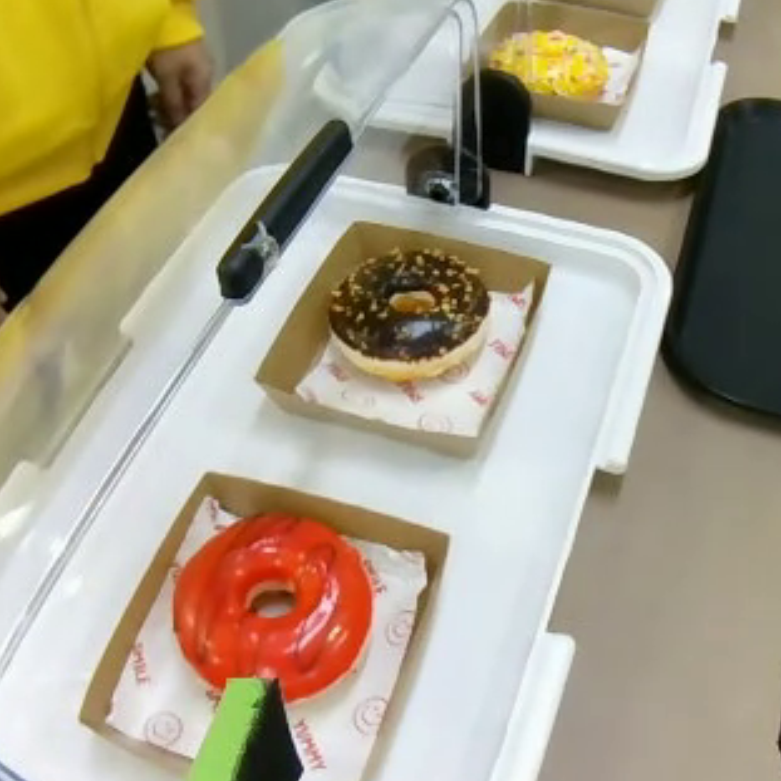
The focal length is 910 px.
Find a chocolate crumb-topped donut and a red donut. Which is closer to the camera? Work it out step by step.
Chocolate crumb-topped donut: pixel (408, 315), depth ≈ 51.8 cm
Red donut: pixel (307, 646), depth ≈ 38.5 cm
Comparison: 38.5 < 51.8
Closer to the camera: red donut
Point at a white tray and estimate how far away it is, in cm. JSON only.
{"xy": [659, 139], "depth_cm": 67.4}
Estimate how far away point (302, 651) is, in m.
0.384
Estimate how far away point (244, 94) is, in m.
0.418
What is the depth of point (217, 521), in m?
0.440
